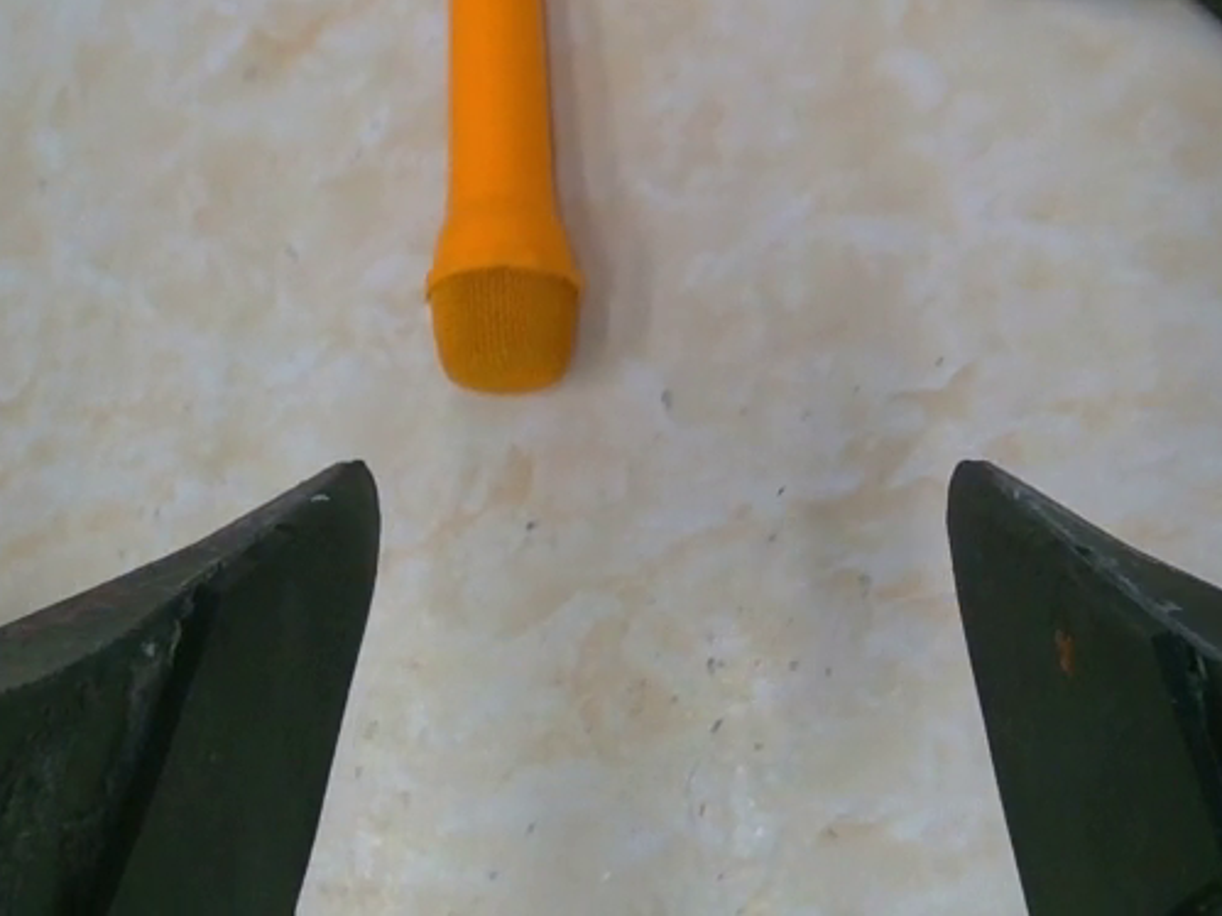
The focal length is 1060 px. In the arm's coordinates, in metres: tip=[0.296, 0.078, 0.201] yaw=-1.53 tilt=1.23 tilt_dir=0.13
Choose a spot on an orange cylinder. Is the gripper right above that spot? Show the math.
Orange cylinder: at (503, 277)
Going straight down, the gripper lands at: (825, 605)
Error right in the picture ≈ -0.086 m
Error up in the picture ≈ 0.093 m
Picture right, in the arm's axes = (cos(yaw), sin(yaw)) = (cos(-1.53), sin(-1.53)) = (0.041, -0.999)
Picture up, in the arm's axes = (-sin(yaw), cos(yaw)) = (0.999, 0.041)
Move = error right · picture right + error up · picture up = -0.086 · (0.041, -0.999) + 0.093 · (0.999, 0.041) = (0.089, 0.090) m
Goal = tip + move = (0.296, 0.078) + (0.089, 0.090) = (0.385, 0.168) m
Length of the move = √(0.089² + 0.090²) = 0.127 m
Lined up (within 0.02 m)? 0.127 ≥ 0.02, so no
